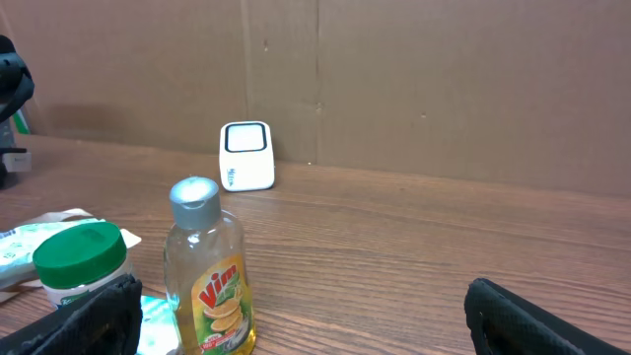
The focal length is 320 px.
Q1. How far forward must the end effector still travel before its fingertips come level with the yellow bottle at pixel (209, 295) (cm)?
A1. The fingertips would come level with the yellow bottle at pixel (209, 295) after a forward move of 9.9 centimeters.

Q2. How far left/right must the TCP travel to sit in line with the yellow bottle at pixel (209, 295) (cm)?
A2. Laterally, the yellow bottle at pixel (209, 295) lies away from the gripper tips by 7.4 centimeters left.

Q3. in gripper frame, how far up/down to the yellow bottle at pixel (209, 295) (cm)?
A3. In the end effector's frame, the vertical correction needed to align with the yellow bottle at pixel (209, 295) is 10.1 centimeters down.

